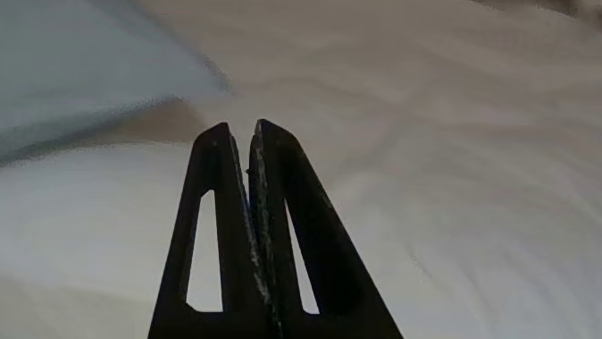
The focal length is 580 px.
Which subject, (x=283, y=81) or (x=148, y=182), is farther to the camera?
(x=283, y=81)

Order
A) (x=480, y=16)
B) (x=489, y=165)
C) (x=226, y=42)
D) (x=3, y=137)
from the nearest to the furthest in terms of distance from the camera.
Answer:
(x=3, y=137) → (x=489, y=165) → (x=226, y=42) → (x=480, y=16)

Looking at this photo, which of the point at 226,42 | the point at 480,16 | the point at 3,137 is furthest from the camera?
the point at 480,16

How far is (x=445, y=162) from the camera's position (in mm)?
587

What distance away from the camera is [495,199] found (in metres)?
0.549

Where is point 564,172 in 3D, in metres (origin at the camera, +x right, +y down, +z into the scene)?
(0.253, 0.003, 0.605)

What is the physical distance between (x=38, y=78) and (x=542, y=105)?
56.7 centimetres

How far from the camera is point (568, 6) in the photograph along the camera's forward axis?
0.967 m

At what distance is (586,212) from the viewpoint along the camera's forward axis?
560 mm

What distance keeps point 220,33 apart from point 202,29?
0.026 m

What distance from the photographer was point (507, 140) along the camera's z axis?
2.106ft

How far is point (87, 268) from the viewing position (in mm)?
442

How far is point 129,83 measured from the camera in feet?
1.508

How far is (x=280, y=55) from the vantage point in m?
0.738

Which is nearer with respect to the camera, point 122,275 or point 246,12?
point 122,275

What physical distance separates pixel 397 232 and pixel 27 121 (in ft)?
1.031

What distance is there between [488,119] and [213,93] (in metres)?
0.341

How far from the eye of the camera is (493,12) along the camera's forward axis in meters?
0.933

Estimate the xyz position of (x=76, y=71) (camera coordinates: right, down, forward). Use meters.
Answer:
(-0.181, -0.080, 0.444)

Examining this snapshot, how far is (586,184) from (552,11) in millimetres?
459

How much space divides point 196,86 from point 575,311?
346 mm

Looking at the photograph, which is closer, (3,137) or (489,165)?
(3,137)

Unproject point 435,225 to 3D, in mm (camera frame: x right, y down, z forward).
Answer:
(110, 47, 504)
